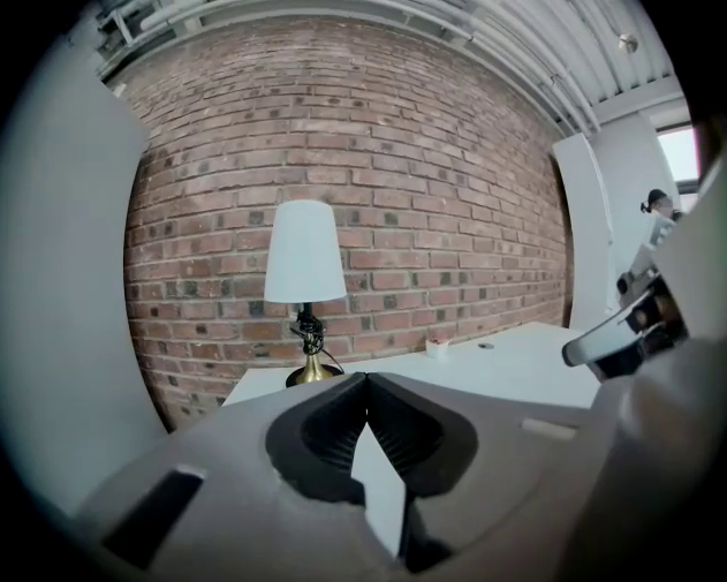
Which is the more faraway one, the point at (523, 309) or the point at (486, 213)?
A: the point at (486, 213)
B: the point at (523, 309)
B
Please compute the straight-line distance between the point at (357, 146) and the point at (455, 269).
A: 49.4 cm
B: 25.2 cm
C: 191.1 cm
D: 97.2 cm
A
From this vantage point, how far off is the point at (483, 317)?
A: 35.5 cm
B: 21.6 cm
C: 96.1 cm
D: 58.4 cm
D
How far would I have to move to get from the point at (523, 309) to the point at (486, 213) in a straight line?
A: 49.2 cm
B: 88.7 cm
A
